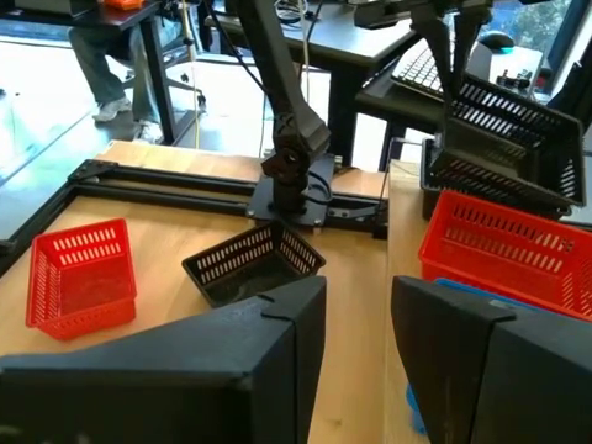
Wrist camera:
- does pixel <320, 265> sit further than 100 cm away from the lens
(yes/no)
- no
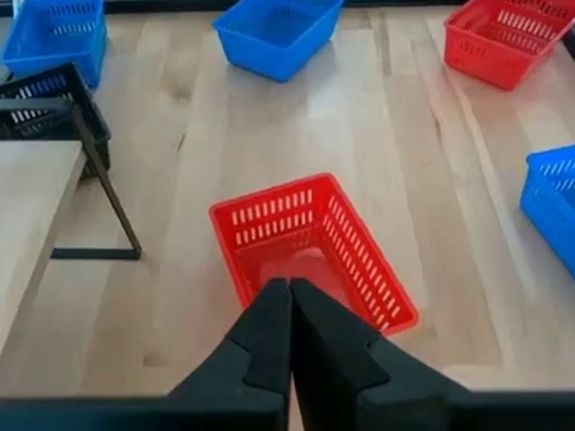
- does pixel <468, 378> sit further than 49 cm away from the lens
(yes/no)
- no
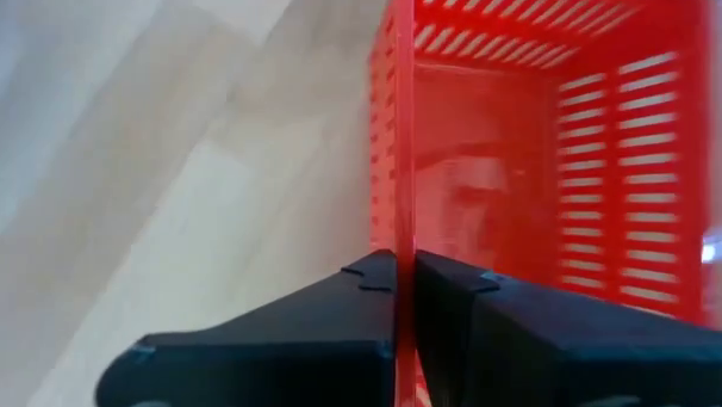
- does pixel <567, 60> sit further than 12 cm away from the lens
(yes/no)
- yes
